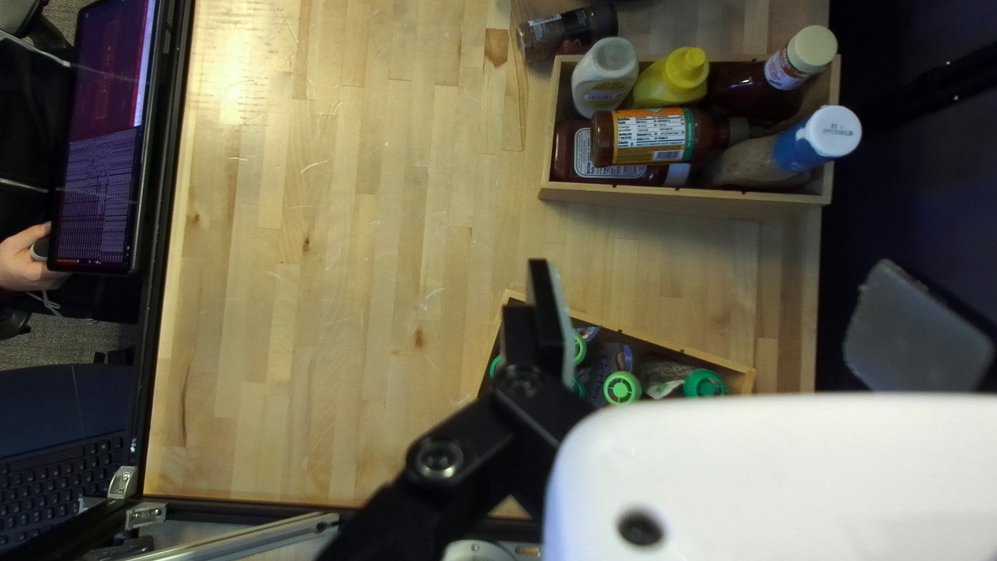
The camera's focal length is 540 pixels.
toward the black keyboard at (50, 476), the camera-relative depth direction for the white cap at (832, 129): farther
If the robot picked up the black keyboard at (50, 476), it would carry it to the white cap at (832, 129) by moving it to the right in the frame.
Sliding the white cap at (832, 129) over to the black keyboard at (50, 476) would move it in the image in this vertical direction: down.
